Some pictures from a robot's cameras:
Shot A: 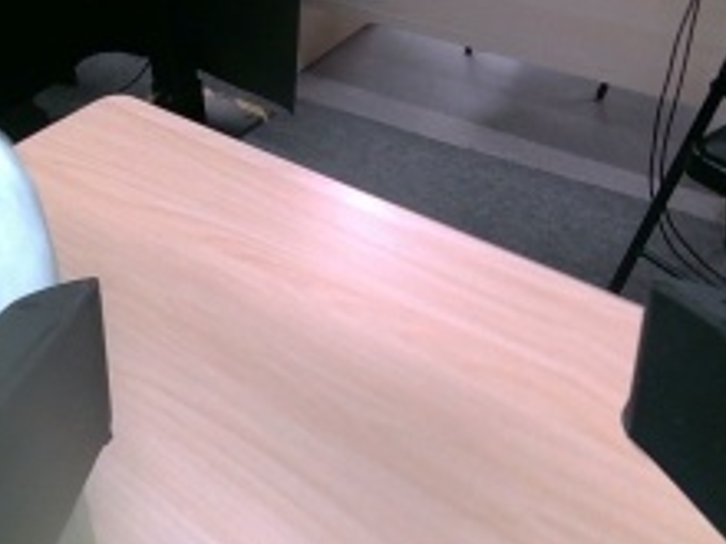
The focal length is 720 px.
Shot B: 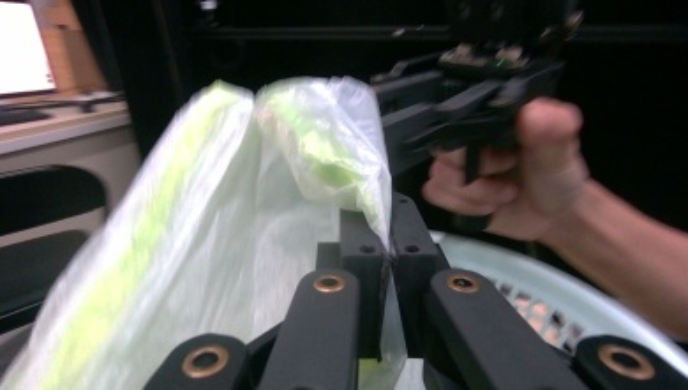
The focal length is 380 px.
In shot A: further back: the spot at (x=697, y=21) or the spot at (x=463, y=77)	the spot at (x=463, y=77)
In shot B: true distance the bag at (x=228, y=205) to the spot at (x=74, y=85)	2.3 m
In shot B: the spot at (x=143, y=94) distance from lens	1.4 m
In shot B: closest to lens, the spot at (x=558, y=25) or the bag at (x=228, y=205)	the bag at (x=228, y=205)
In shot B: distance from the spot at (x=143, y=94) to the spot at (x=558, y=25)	1.5 m
